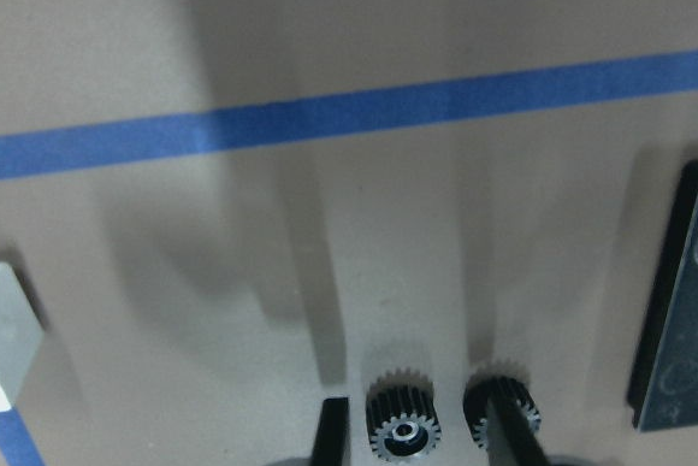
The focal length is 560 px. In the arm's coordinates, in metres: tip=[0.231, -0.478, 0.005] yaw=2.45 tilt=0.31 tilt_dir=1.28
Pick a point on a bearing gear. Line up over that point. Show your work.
Bearing gear: pixel (402, 426)
Where the gripper would land: (415, 419)
Error right in the picture ≈ -0.003 m
Error up in the picture ≈ -0.005 m
Picture right, in the arm's axes = (cos(yaw), sin(yaw)) = (cos(2.45), sin(2.45)) = (-0.770, 0.638)
Picture up, in the arm's axes = (-sin(yaw), cos(yaw)) = (-0.638, -0.770)
Move = error right × picture right + error up × picture up = -0.003 × (-0.770, 0.638) + (-0.005) × (-0.638, -0.770) = (0.005, 0.002) m
New position = tip + move = (0.231, -0.478) + (0.005, 0.002) = (0.236, -0.476) m
Length of the move = √(0.005² + 0.002²) = 0.005 m
Already lined up (within 0.02 m)? 0.005 < 0.02, so yes
